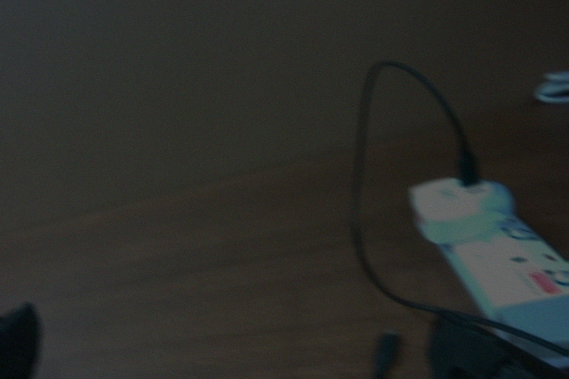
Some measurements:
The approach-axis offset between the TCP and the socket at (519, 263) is 16.5 centimetres.
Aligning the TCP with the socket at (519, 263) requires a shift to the right.
